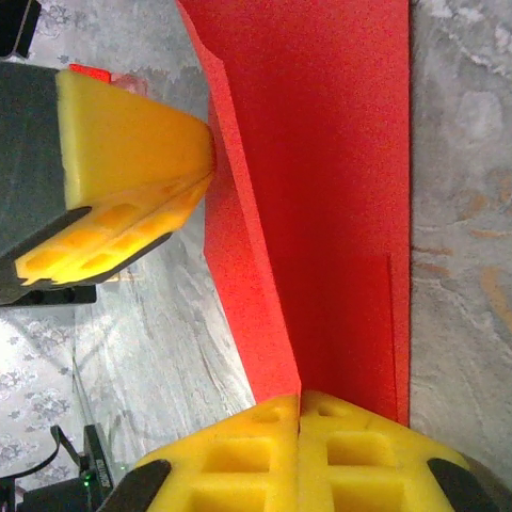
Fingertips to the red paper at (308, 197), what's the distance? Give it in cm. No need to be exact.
about 5 cm
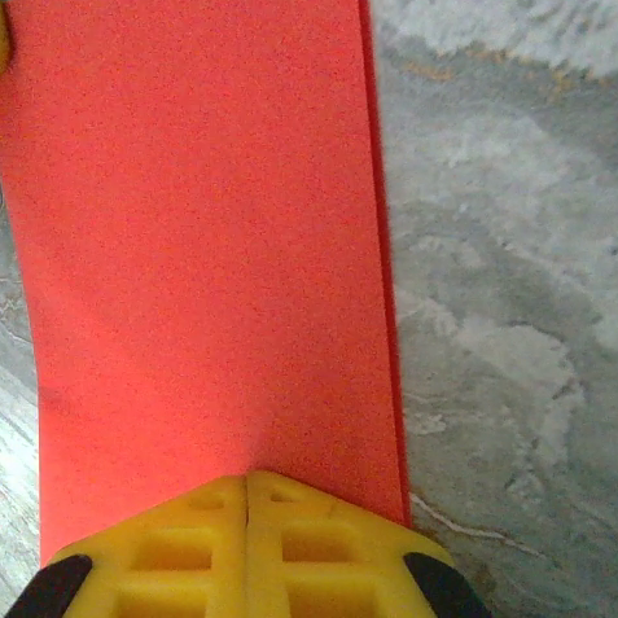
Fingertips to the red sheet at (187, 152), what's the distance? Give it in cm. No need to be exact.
about 6 cm
